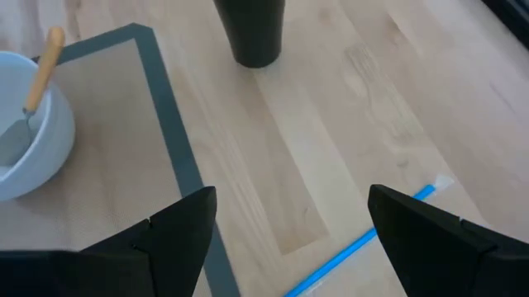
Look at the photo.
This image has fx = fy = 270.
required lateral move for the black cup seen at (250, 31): left
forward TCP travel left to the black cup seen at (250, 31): 186 millimeters
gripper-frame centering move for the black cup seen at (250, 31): left by 26 millimeters and up by 72 millimeters
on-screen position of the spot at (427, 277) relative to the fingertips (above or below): below
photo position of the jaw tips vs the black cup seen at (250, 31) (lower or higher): lower
